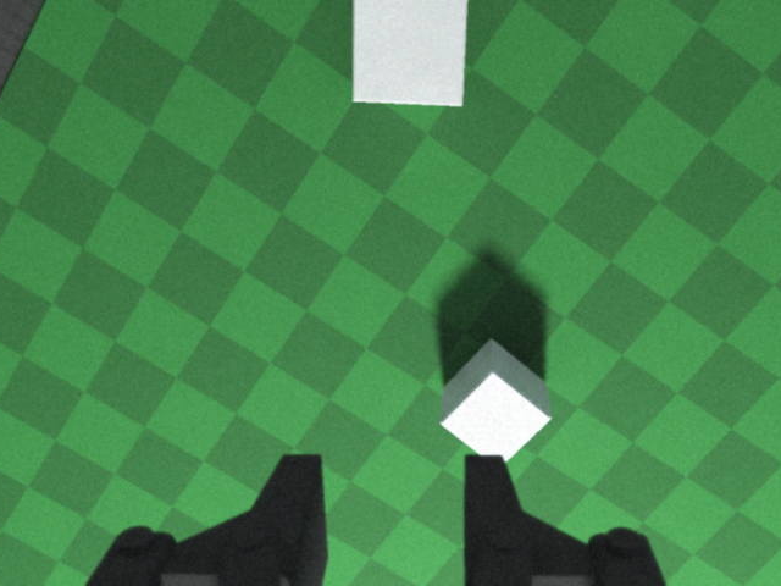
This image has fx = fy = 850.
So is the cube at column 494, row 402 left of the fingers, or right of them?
Right, as far as I can tell.
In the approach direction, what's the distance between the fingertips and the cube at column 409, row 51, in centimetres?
Roughly 26.9 cm.
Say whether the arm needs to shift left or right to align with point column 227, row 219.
I'd say left.
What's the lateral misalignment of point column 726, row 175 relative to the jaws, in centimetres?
Estimate: 14.8 cm right.
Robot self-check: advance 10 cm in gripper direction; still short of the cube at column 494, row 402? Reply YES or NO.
YES
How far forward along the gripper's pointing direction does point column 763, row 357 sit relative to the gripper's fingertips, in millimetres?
That'd be 312 mm.
